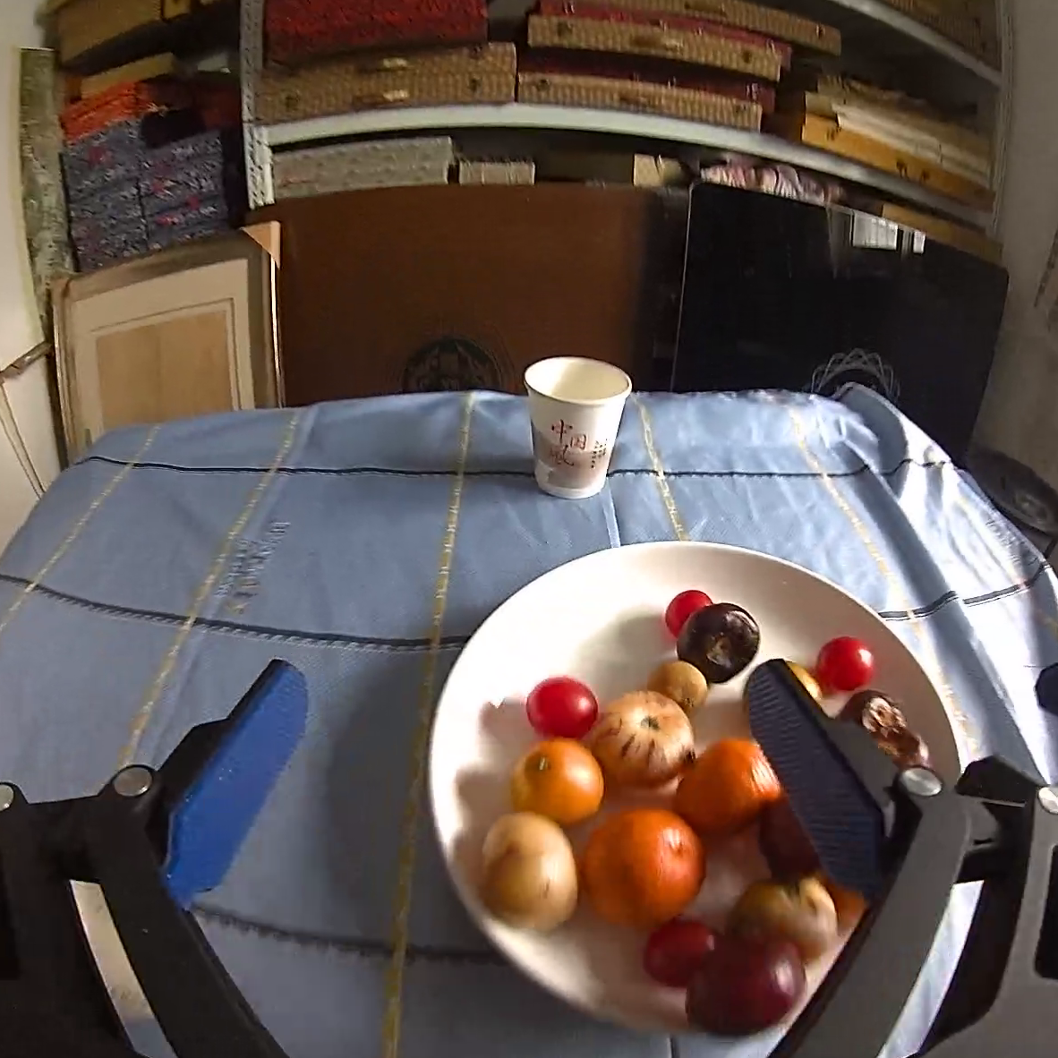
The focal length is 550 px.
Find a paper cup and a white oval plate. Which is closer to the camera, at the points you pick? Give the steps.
Paper cup: pixel (576, 460), depth: about 37.5 cm
White oval plate: pixel (591, 621), depth: about 28.3 cm
Depths: 28.3 < 37.5
Answer: white oval plate
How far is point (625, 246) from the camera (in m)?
1.04
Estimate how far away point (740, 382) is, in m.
1.13
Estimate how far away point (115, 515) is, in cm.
35.6
